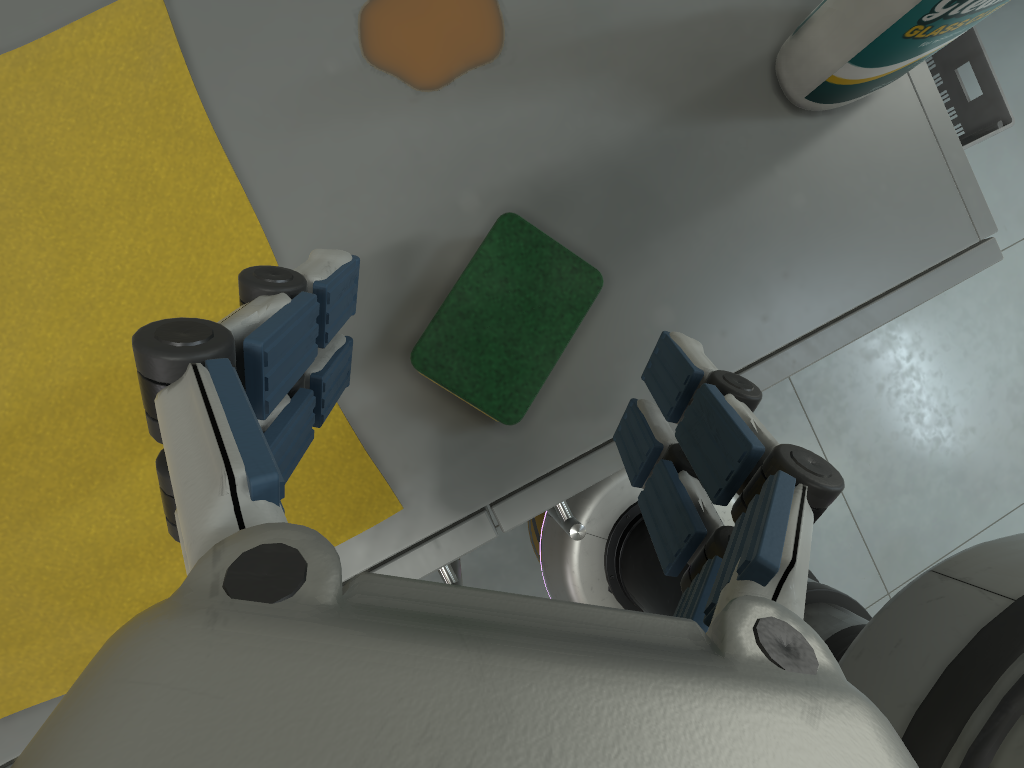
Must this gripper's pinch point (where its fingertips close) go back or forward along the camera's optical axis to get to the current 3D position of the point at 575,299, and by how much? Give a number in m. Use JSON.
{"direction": "forward", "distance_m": 0.084}

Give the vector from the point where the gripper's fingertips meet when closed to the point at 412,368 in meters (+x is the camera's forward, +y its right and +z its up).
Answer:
(0.101, -0.052, 0.004)

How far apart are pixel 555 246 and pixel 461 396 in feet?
0.298

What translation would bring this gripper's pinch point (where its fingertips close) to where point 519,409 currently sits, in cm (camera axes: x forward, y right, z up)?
(7.7, 0.7, -1.7)

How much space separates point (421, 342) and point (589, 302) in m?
0.088

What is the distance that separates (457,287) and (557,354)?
0.198 feet

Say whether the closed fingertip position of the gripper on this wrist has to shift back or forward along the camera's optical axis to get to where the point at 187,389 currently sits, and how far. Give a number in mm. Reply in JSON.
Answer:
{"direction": "back", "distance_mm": 76}

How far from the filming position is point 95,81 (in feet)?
0.753

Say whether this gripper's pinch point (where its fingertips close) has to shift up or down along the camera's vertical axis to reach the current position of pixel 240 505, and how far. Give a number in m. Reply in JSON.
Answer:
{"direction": "down", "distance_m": 0.020}

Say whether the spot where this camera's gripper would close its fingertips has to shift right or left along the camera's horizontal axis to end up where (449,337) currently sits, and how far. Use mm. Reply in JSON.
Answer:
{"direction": "left", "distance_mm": 27}

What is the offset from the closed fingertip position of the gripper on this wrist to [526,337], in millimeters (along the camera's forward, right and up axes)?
(79, 11, 19)

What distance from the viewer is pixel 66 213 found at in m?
0.226

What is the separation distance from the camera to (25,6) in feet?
0.743

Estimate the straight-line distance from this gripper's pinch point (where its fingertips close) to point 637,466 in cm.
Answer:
5.5

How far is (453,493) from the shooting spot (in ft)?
0.826

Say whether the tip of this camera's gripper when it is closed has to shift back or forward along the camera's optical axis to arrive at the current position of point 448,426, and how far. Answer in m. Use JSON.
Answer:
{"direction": "forward", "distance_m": 0.104}

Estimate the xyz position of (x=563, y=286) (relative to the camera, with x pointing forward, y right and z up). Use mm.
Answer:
(232, 26, 50)

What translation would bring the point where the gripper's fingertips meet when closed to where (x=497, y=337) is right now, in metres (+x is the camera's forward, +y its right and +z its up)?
(0.077, -0.004, 0.019)

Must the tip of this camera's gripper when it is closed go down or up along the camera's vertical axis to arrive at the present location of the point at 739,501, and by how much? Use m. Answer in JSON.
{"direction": "down", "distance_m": 0.032}

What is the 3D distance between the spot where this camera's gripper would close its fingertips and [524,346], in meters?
0.081
